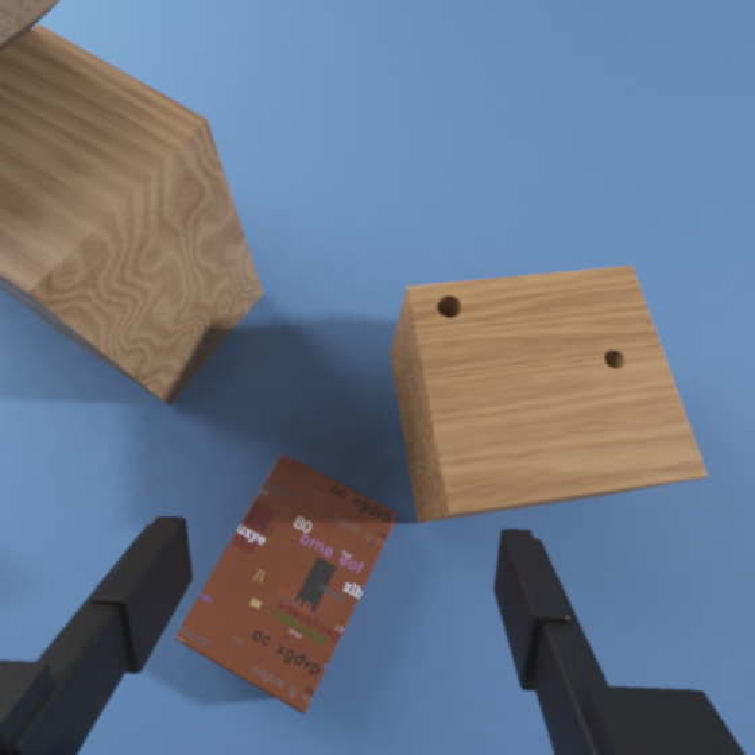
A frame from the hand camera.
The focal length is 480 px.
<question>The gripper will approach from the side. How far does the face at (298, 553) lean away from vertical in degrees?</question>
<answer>approx. 90 degrees</answer>
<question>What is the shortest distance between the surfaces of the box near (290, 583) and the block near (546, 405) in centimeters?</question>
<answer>approx. 1.0 cm</answer>
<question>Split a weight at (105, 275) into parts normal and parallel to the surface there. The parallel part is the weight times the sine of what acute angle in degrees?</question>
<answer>approx. 90 degrees</answer>
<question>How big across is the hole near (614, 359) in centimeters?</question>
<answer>approx. 0.7 cm</answer>
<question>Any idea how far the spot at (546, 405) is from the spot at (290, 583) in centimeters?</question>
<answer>approx. 11.3 cm</answer>
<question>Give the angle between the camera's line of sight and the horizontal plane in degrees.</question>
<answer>approx. 70 degrees</answer>
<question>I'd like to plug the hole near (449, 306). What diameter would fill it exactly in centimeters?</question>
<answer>approx. 0.9 cm</answer>
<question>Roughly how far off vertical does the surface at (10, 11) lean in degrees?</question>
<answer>approx. 36 degrees</answer>
